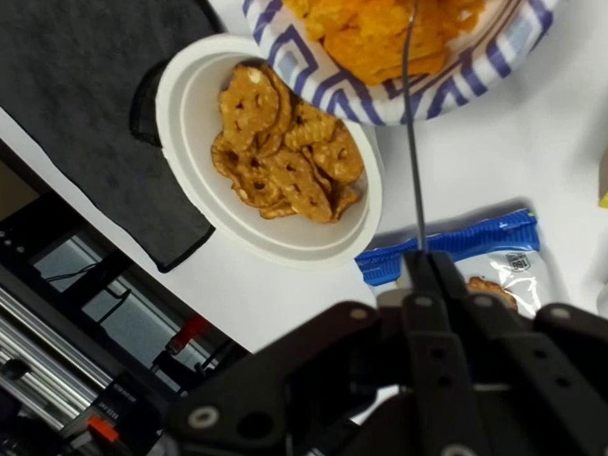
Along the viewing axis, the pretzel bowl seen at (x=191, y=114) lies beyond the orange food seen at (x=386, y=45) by 12.0 centimeters.
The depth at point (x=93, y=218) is 55.7 centimeters.
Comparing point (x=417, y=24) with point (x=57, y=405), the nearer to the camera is point (x=417, y=24).
